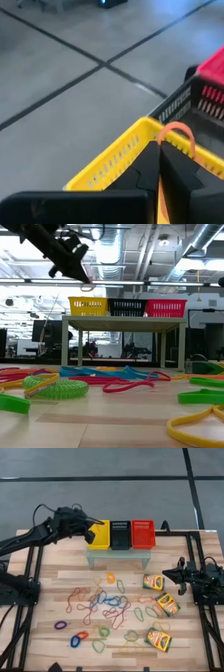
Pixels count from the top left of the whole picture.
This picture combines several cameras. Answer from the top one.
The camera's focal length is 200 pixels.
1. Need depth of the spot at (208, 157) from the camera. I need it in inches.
Estimated at 7.1 inches.
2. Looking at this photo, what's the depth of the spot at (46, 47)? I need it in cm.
262.1 centimetres or so.
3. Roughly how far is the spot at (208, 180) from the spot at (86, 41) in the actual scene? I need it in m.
That's roughly 2.699 metres.
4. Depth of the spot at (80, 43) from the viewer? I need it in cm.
Roughly 258.7 centimetres.
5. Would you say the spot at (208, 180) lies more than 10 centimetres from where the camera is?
No.
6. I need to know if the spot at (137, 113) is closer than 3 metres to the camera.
Yes.
